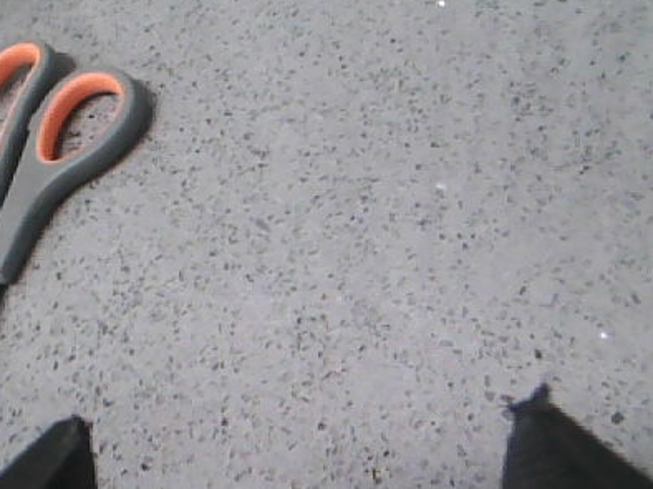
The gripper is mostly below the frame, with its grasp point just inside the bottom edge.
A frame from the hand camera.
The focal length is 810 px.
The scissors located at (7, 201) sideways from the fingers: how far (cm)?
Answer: 10.6 cm to the left
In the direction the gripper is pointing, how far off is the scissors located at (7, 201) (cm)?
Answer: 18.7 cm
